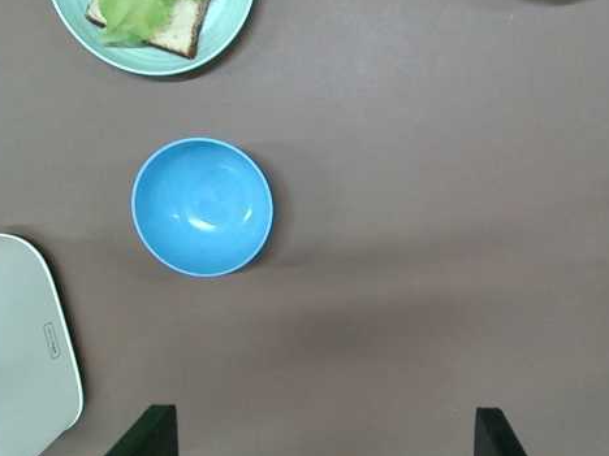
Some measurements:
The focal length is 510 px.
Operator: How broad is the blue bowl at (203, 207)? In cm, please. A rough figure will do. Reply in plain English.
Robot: Just about 13cm.
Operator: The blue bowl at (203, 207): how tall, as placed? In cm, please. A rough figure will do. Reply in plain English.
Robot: I'd say 5cm.
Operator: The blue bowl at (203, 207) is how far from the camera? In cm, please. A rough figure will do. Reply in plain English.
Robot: It's 52cm away.
